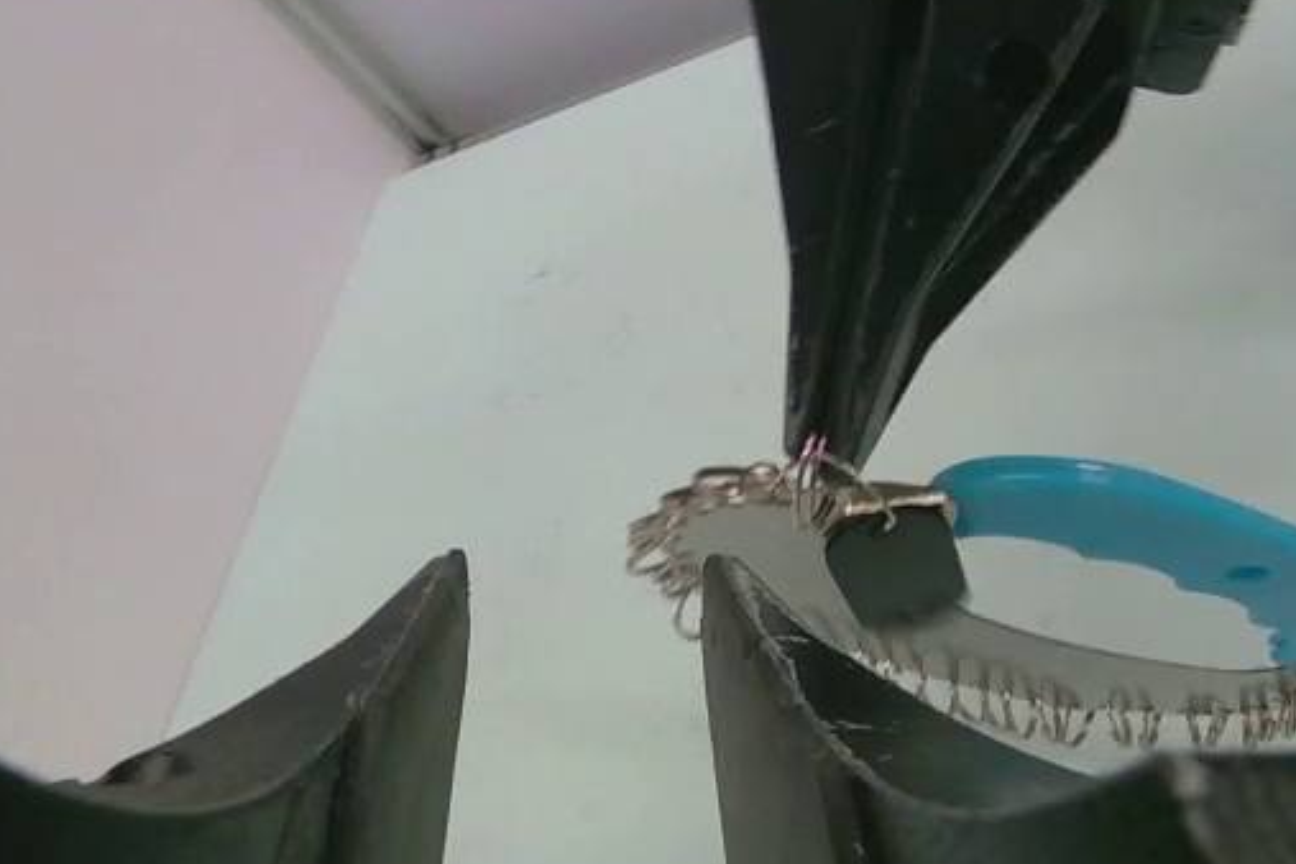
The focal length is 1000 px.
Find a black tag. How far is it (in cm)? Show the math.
Location: (901, 576)
Opposite edges: (836, 584), (956, 550)
Size in pixels = √((956 − 836)² + (584 − 550)²) = 125 px
Physical size ≈ 2.3 cm
Depth = focal length × physical size ÷ size in pixels = 1000 × 2.3 ÷ 125 = 18.4 cm
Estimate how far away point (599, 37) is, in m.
0.808
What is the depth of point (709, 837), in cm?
42.0
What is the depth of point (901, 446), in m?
0.459
